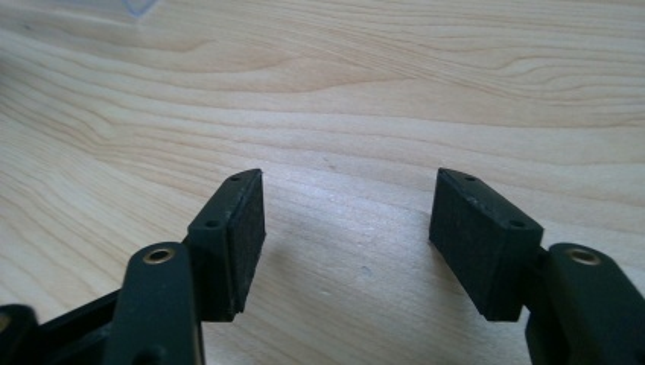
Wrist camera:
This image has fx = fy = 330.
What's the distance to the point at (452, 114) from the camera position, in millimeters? 133mm
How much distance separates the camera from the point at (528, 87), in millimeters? 135mm
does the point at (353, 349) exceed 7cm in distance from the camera yes
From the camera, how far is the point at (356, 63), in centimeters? 15.6cm
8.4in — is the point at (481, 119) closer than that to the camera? yes
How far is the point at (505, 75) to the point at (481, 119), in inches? 1.1in
